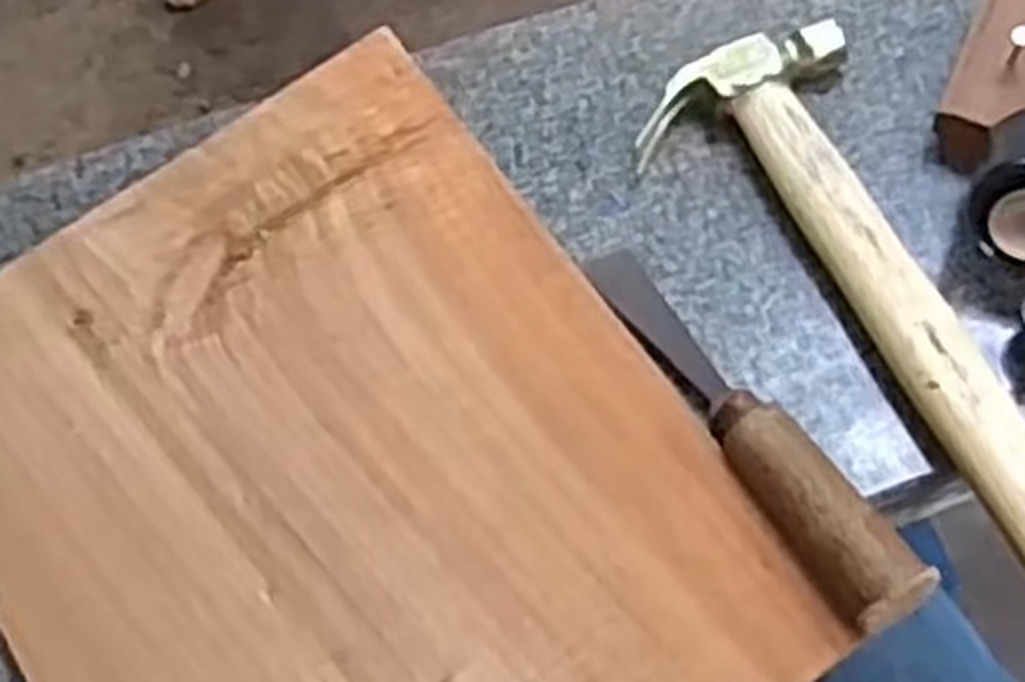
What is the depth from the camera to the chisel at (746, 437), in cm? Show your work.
Edges: (608, 254), (901, 616)
True size parallel to the image plane ≈ 19.9 cm
Size in pixels = √((901 - 608)² + (616 - 254)²) = 466 px
Focal length ≈ 1340 px
Distance = focal length × true size / size in pixels = 1340 × 19.9 / 466 = 57.2 cm
